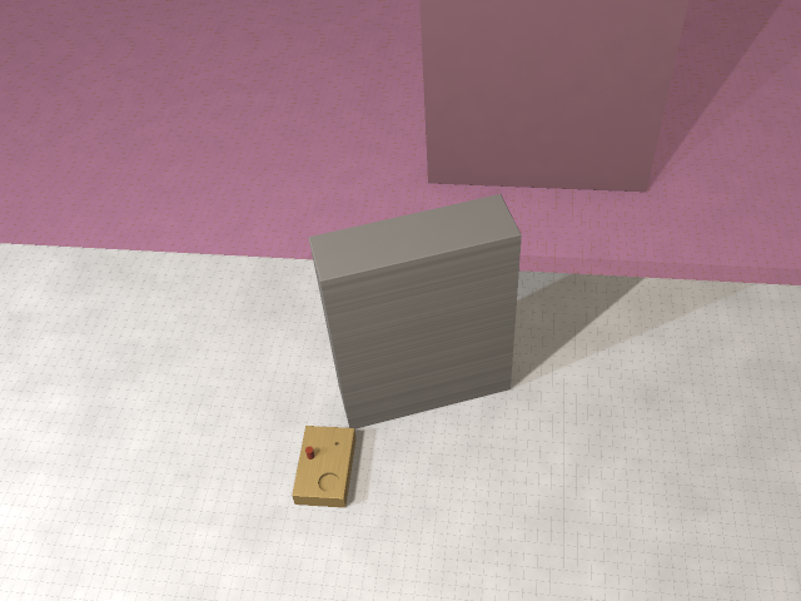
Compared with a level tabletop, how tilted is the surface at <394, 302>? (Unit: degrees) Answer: 90 degrees.
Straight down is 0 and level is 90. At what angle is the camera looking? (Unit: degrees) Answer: 40 degrees.
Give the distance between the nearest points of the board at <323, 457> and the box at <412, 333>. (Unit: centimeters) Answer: 0.8cm.
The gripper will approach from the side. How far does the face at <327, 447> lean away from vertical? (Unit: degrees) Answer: 90 degrees.
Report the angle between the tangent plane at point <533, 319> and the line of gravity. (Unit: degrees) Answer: 90 degrees.
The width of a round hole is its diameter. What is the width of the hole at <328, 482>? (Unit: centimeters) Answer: 2.1cm.
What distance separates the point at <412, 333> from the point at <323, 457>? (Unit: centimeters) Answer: 16.5cm.
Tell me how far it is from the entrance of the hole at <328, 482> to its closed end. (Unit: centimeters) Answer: 0.4cm.
